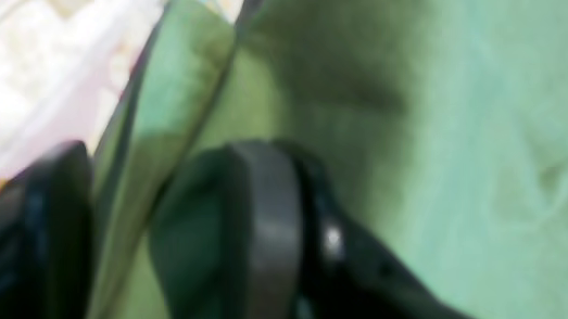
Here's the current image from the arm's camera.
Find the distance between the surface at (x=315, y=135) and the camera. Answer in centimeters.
It's about 11.3cm away.

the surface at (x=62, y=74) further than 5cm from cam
Yes

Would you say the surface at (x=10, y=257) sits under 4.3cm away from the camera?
No

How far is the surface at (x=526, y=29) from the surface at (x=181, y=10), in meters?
Just about 0.078m.

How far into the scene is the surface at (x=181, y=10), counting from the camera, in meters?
0.119m, roughly.

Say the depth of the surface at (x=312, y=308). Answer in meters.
Looks like 0.090m.

